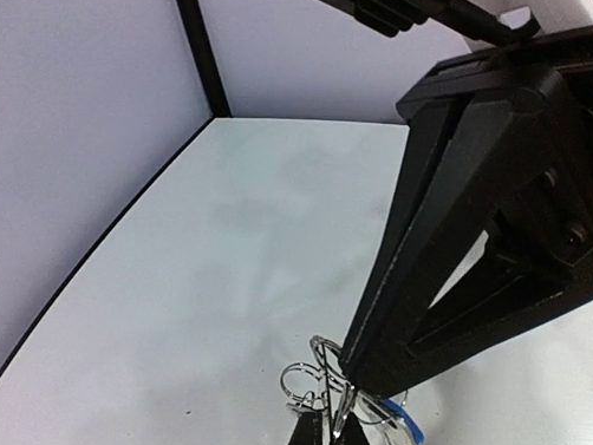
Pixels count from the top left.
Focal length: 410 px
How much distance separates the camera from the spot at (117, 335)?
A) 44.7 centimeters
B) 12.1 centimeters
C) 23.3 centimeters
A

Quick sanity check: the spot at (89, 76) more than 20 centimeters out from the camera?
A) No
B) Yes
B

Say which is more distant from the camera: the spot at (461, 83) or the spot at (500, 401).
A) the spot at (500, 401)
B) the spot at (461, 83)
A

